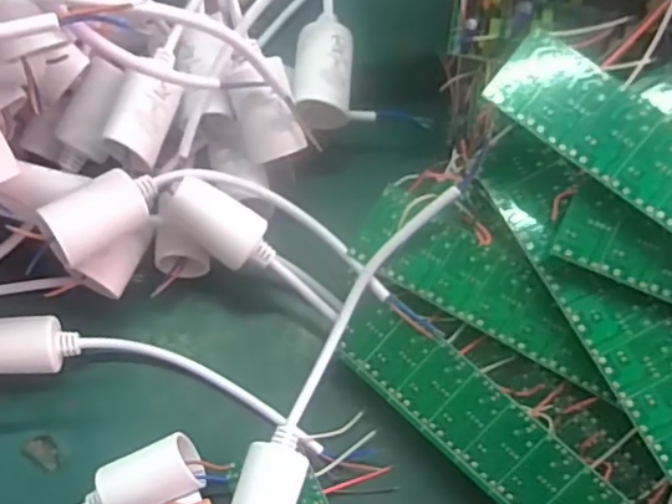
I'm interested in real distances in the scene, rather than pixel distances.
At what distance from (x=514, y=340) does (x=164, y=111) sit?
0.190 meters

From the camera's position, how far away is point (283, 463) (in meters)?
0.295

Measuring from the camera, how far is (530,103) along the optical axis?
0.301 m

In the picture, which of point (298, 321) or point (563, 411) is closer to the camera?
point (563, 411)

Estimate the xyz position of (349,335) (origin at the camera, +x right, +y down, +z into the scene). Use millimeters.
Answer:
(6, 41, 331)

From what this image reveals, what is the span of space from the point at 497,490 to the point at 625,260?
111 mm

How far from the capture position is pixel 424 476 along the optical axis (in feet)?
1.085

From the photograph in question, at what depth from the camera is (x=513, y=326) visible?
1.035 ft

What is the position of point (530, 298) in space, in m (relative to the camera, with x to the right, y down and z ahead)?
(0.085, 0.023, 0.318)

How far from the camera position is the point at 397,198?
1.099 feet

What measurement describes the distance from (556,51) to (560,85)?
0.045 feet

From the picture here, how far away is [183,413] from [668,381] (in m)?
0.215

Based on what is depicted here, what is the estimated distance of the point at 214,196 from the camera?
1.044 feet

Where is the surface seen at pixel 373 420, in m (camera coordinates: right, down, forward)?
(0.018, 0.083, 0.335)

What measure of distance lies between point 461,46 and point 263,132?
0.326 ft

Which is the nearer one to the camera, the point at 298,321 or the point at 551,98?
the point at 551,98

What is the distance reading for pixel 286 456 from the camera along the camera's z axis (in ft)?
0.975

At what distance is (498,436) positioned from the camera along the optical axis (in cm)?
30.8

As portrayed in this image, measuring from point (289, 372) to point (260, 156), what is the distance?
0.106 metres

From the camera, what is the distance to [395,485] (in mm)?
324
